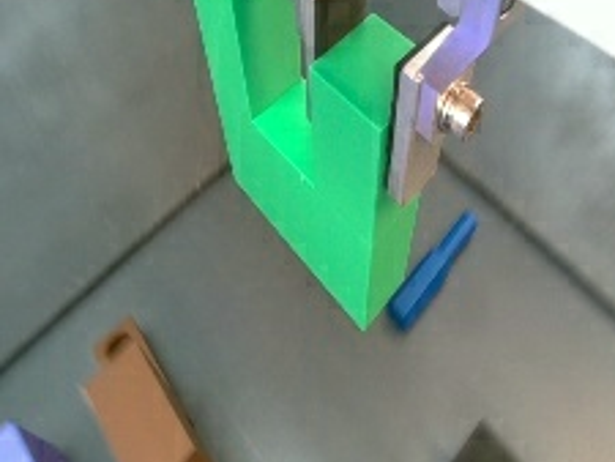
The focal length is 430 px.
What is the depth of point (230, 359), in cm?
32.9
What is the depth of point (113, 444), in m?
0.206
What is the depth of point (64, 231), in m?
0.330
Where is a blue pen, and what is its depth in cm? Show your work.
Position in the image: (430, 277)
Endpoints: (395, 321), (475, 214)
Size in pixels = sqrt((475 - 395)^2 + (321 - 214)^2) = 134 px
Physical size: about 10.4 cm
Depth = focal length * physical size / size in pixels = 430 * 10.4 / 134 = 33.4 cm
